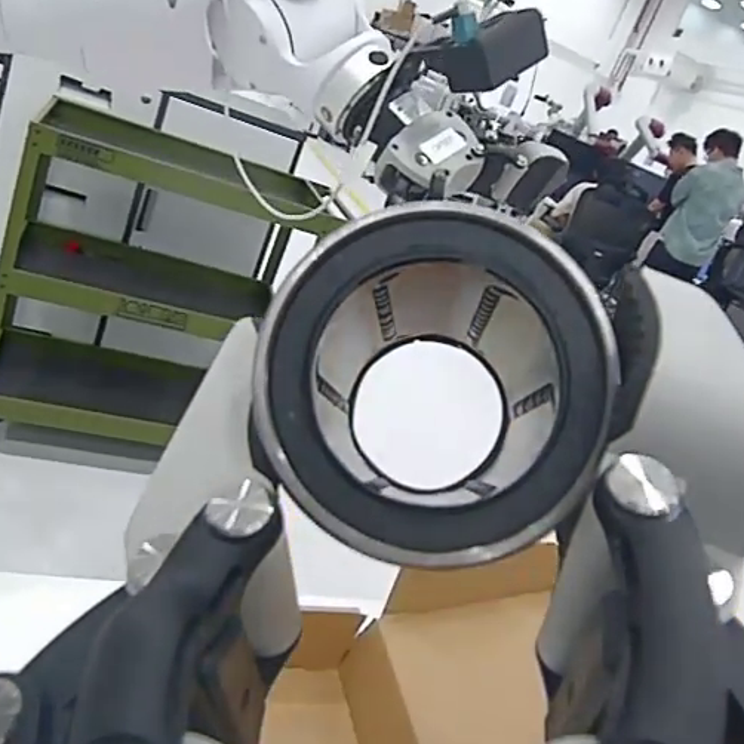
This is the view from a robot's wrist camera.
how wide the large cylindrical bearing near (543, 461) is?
4.9 centimeters.
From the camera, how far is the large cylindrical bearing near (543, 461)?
9.7 centimeters.
